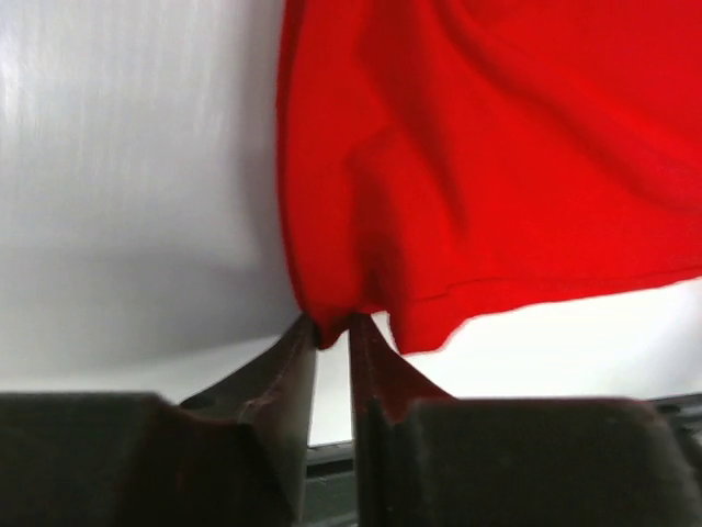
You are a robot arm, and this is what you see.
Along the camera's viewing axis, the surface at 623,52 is 0.142 meters out.
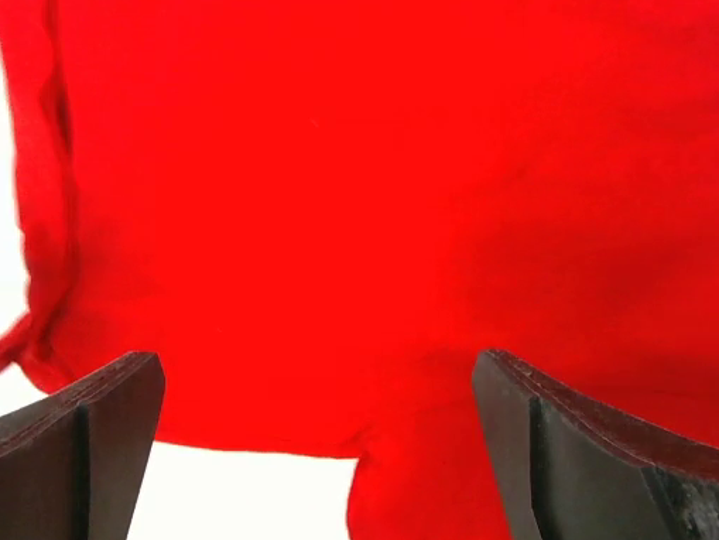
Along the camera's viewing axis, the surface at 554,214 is 0.203 meters out.
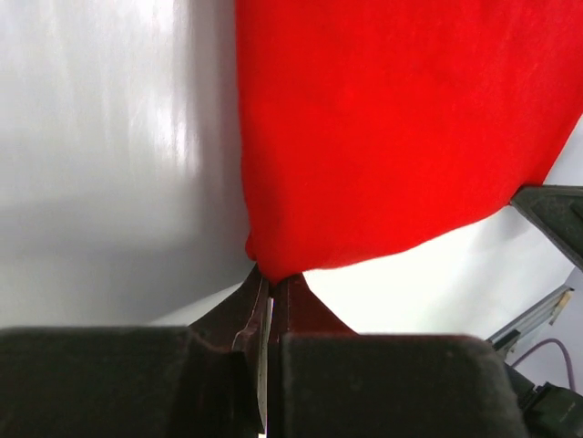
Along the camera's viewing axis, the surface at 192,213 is 0.117 meters out.
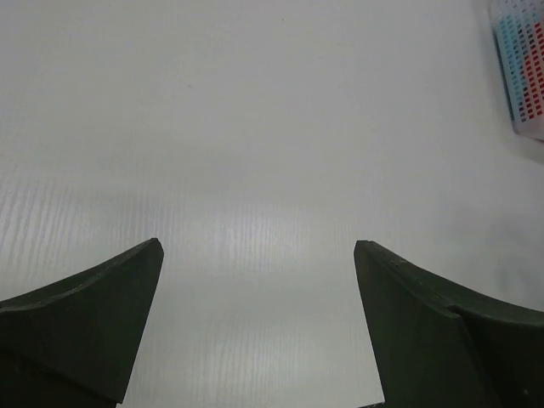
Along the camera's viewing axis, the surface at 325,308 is 0.322 meters out.
